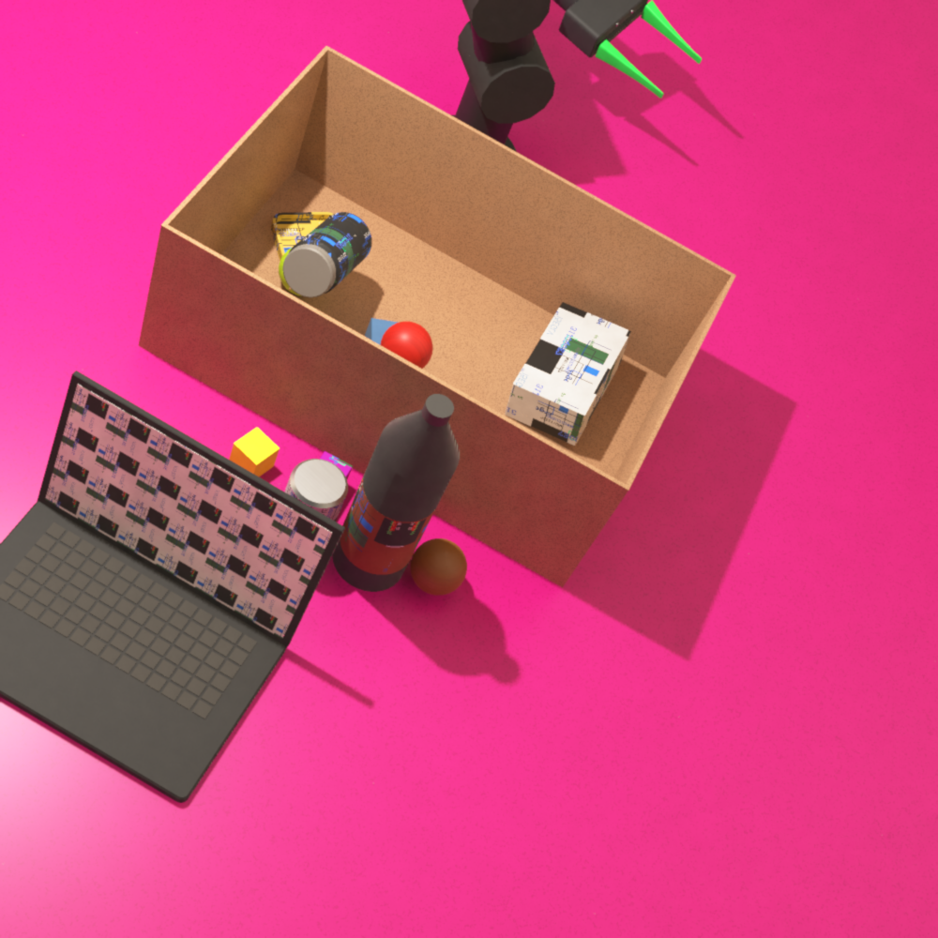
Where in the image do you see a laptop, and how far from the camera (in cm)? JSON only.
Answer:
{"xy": [150, 590], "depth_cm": 169.8}

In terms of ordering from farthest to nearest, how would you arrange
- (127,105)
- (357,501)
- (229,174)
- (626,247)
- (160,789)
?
(127,105) > (626,247) > (229,174) > (357,501) > (160,789)

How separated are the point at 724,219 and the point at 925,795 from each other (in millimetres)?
930

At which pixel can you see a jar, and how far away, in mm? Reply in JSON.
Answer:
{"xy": [327, 254], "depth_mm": 1849}

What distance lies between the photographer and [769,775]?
5.944ft

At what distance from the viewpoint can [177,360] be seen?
74.12 inches

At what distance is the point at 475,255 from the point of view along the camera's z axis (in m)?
2.11

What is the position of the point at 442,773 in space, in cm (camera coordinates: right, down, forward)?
(-2.9, 33.4, 169.1)

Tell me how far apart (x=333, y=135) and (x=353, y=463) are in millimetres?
480

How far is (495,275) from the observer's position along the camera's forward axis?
2.12m

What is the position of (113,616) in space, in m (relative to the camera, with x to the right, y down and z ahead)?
(-0.385, 0.160, 1.668)

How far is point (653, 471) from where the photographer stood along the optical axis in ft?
6.63

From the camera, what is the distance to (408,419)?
160.4 cm

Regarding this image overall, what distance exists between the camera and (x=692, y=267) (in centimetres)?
196.5

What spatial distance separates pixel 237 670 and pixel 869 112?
155.3cm

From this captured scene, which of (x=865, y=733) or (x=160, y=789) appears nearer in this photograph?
(x=160, y=789)

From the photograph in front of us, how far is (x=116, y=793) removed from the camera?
61.93 inches

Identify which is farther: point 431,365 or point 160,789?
point 431,365

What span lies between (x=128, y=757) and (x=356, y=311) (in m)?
0.70
